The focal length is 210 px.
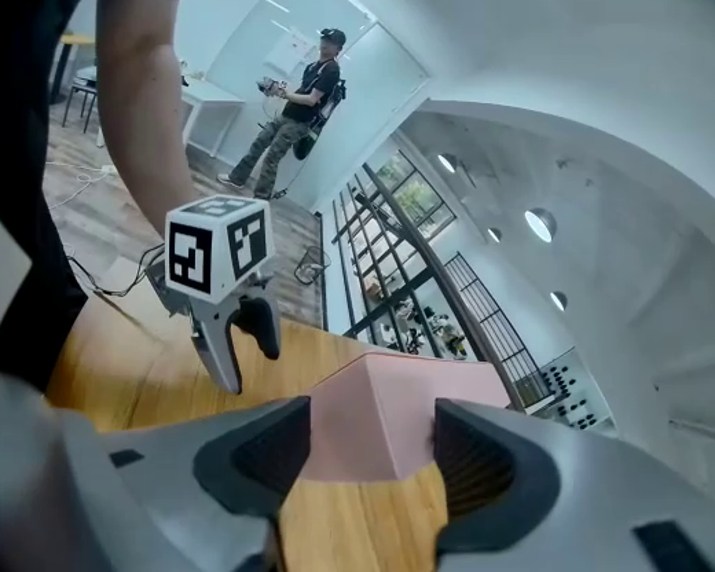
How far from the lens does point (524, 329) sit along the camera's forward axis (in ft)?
16.588

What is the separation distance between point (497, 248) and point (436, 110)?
6.170m

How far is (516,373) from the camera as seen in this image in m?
4.823

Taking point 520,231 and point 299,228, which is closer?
point 299,228

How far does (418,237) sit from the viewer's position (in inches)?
52.19

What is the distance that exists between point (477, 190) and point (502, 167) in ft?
2.757

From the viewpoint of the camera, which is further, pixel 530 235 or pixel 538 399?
pixel 530 235

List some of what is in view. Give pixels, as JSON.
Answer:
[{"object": "box", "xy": [388, 377]}, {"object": "person", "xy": [297, 101]}]

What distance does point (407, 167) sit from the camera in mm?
5833

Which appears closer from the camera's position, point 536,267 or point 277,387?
point 277,387

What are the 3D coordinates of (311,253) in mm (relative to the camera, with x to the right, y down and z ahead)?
(-412, -288, 1836)

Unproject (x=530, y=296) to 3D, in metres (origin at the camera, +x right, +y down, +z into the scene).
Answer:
(5.392, 0.275, 5.291)

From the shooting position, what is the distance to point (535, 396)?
427.0cm

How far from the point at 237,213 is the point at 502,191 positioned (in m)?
6.764

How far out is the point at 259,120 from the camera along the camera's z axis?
2038 millimetres

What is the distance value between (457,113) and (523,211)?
4.546 metres

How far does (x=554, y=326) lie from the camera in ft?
14.684

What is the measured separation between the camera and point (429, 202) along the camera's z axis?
6754 mm
